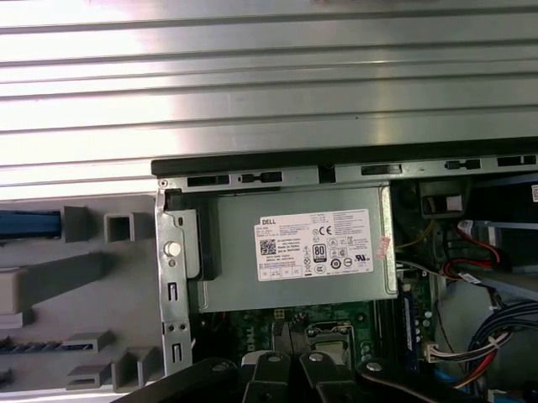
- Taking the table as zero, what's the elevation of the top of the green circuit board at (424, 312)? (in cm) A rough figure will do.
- roughly 2 cm
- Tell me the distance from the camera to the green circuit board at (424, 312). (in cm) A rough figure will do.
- roughly 36 cm
